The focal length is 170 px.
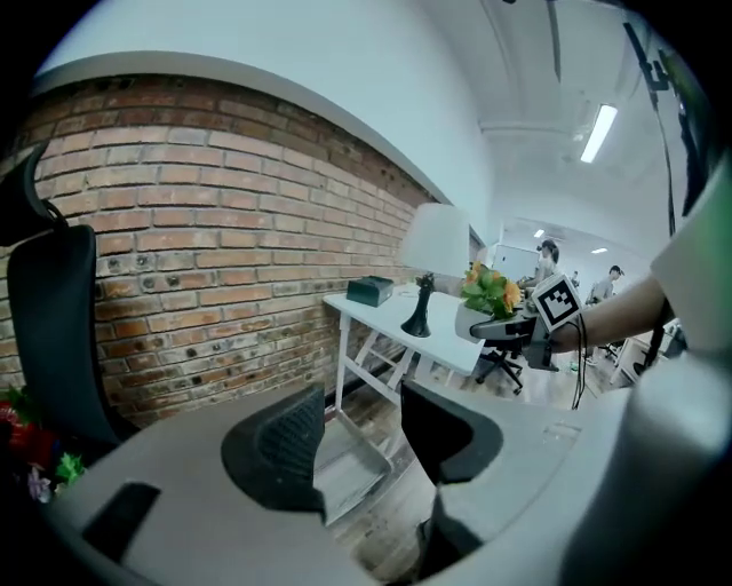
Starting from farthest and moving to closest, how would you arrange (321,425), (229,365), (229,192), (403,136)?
(403,136) > (229,365) > (229,192) > (321,425)

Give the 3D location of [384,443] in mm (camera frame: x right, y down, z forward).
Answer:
(110, 819, 786)

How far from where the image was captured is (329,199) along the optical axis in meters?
0.633

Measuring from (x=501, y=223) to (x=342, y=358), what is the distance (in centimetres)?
477.1

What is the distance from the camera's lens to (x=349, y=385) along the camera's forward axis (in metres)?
1.099

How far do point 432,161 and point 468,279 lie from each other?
3.223ft

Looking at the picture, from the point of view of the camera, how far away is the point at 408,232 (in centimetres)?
44.0

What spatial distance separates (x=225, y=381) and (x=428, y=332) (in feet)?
2.449

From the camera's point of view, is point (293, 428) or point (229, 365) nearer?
point (293, 428)

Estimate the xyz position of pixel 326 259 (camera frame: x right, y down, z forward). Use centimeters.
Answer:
(-16.0, -15.1, 70.6)

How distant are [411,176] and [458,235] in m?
0.816

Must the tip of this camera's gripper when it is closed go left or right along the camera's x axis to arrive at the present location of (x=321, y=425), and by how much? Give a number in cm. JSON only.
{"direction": "left", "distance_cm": 3.7}

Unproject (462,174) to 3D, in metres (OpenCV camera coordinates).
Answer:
(0.857, -1.063, 1.228)

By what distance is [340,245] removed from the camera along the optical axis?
0.736 metres

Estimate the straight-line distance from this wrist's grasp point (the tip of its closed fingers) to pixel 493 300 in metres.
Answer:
0.255

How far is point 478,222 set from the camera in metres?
2.016

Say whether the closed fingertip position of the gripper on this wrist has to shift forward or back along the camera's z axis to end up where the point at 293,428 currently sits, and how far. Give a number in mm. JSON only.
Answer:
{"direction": "back", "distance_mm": 40}

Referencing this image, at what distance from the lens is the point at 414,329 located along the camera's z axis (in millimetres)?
501

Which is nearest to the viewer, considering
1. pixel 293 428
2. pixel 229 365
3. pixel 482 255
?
pixel 293 428

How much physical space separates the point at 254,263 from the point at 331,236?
319 mm

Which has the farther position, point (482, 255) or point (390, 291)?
point (482, 255)

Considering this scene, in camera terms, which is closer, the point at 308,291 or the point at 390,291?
the point at 308,291

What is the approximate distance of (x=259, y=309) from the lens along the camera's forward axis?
21.91 inches

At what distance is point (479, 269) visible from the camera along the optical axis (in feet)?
0.846

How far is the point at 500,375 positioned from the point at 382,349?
1340 mm

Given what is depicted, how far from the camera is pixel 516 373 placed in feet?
4.613

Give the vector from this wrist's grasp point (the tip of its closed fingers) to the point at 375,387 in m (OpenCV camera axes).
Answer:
(0.032, 0.293, 0.499)
